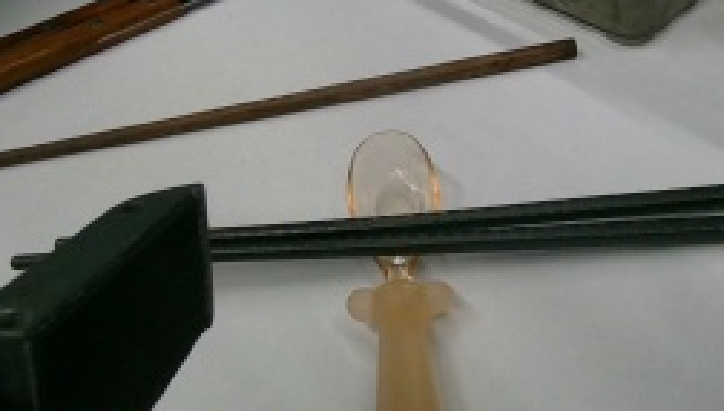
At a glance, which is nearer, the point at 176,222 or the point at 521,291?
the point at 176,222

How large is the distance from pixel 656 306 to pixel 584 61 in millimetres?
104

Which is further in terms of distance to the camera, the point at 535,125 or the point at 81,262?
the point at 535,125

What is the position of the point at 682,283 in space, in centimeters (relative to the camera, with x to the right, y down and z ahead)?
(8.4, 2.1, 15.7)

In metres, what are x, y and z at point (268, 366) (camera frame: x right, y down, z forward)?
(-0.024, 0.041, 0.168)

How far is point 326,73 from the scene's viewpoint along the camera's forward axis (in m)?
0.247

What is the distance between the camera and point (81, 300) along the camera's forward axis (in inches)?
2.67

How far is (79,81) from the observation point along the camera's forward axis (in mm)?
278

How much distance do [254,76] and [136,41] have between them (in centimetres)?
7.3

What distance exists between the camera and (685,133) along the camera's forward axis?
189 mm

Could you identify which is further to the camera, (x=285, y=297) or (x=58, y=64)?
(x=58, y=64)

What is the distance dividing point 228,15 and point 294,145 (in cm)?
10.3

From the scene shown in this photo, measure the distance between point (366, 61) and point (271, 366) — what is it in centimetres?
12.9

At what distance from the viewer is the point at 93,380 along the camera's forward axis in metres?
0.070

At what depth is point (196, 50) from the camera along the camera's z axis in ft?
0.909

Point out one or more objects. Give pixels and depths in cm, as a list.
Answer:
- spoon (412,369): 14.7 cm

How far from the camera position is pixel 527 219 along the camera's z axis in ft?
0.564

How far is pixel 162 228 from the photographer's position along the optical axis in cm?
8.3
